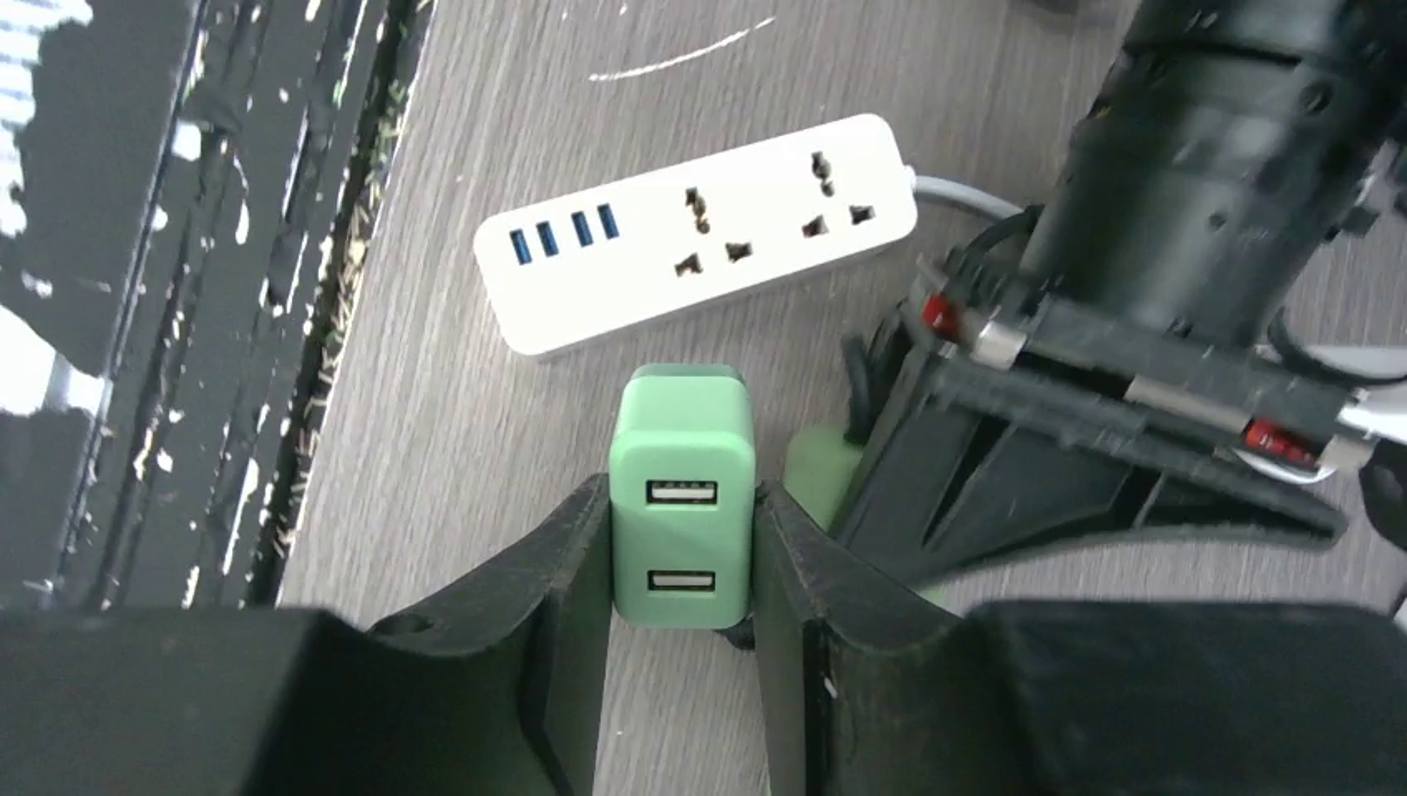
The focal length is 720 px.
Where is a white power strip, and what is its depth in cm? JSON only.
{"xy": [697, 232], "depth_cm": 25.3}
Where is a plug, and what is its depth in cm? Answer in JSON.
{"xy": [681, 450], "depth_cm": 12.2}
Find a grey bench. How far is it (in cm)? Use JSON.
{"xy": [483, 431], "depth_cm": 27.0}
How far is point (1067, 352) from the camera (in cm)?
15.3
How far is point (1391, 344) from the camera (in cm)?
34.1
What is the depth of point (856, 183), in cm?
26.3
